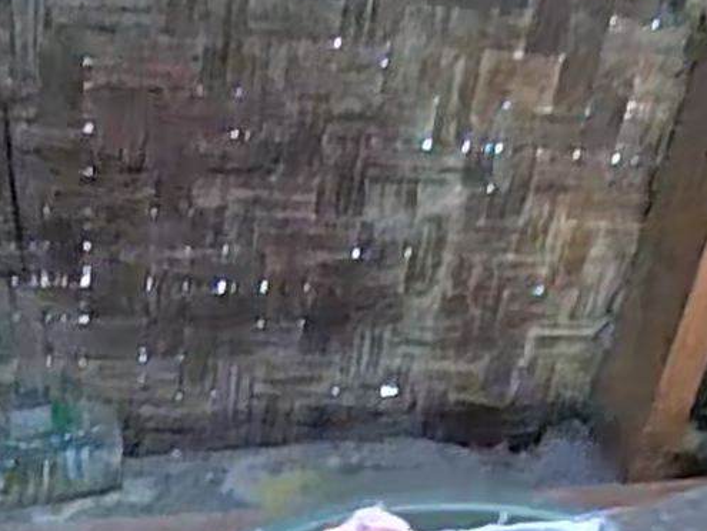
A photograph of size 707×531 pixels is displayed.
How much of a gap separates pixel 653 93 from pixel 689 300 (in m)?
0.174

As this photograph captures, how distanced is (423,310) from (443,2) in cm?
28.1

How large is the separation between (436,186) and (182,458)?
0.337 meters

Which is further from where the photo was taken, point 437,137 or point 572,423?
point 572,423

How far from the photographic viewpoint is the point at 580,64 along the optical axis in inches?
35.37

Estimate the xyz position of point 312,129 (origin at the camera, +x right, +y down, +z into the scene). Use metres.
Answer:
(-0.033, -0.109, 0.885)

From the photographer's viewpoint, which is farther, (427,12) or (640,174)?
(640,174)

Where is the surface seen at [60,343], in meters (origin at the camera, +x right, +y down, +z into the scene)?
(-0.248, 0.066, 0.928)

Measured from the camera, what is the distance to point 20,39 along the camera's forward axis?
79.4 centimetres

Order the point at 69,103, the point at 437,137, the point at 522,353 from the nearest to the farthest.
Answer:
the point at 69,103 → the point at 437,137 → the point at 522,353

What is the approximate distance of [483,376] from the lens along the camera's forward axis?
104.7 centimetres

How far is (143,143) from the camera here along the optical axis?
2.824 feet

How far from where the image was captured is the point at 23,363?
924mm

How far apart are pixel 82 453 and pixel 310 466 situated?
20.0 centimetres

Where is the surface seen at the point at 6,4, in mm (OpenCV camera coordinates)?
(-246, -185, 779)

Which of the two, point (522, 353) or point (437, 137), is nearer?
point (437, 137)

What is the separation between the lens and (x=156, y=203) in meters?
0.892

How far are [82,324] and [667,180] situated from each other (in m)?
0.512

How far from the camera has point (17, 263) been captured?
2.902 ft

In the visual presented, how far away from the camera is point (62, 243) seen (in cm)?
88.8

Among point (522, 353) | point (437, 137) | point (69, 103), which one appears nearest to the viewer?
point (69, 103)

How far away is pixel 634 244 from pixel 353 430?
30.6 centimetres

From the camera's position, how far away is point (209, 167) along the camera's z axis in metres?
0.887
